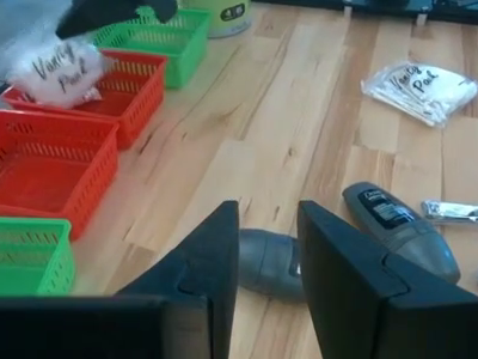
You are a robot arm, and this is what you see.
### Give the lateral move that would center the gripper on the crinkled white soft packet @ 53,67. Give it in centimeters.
For the crinkled white soft packet @ 53,67: 21.0 cm to the left.

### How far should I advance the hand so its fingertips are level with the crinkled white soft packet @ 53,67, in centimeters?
Roughly 32.1 cm ahead of the tips.

